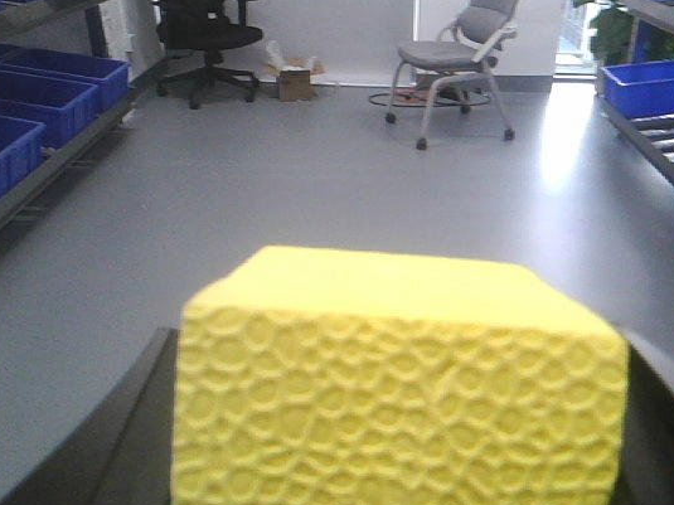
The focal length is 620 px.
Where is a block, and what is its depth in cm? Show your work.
Position in the image: (357, 385)
Endpoints: (177, 384), (626, 384)
Size in pixels = 626 - 177 = 449 px
True size ~ 5.6 cm
Depth = focal length * true size / size in pixels = 620 * 5.6 / 449 = 7.7 cm
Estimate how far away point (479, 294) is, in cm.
8.5
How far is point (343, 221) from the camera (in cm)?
244.8
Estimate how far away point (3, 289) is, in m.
1.971
